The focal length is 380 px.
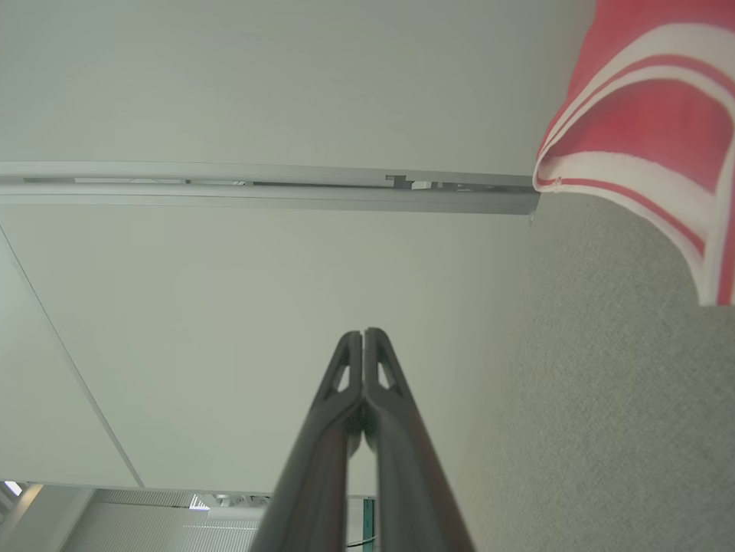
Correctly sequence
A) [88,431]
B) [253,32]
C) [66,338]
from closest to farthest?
[253,32], [66,338], [88,431]

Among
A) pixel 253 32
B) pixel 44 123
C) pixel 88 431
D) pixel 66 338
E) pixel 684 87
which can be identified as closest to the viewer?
pixel 684 87

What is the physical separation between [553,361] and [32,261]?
0.973 meters

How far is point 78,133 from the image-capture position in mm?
634

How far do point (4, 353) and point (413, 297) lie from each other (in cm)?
104.2

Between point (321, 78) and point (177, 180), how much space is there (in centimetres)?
30.8

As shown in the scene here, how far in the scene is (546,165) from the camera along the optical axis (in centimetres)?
23.6

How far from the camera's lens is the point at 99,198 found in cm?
67.7

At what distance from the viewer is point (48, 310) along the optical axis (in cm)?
82.4

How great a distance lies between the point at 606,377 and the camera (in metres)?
0.231

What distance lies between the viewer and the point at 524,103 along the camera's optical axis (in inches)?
23.30

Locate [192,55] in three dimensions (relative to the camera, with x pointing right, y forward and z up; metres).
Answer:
(-0.260, 0.573, 0.327)

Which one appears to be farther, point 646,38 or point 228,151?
point 228,151

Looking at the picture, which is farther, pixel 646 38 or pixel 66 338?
pixel 66 338

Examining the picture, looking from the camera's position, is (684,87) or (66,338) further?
(66,338)

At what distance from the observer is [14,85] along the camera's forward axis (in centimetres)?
59.6

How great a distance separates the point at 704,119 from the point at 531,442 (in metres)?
0.282

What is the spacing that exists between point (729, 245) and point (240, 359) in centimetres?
89.3

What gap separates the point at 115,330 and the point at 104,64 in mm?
553

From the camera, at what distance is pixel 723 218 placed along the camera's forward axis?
0.107m

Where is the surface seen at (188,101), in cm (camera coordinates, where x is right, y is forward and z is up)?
(-28.3, 60.6, 27.4)

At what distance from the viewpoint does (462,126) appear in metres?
0.612

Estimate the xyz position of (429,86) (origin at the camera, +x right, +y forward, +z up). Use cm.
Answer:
(9.2, 58.5, 28.2)
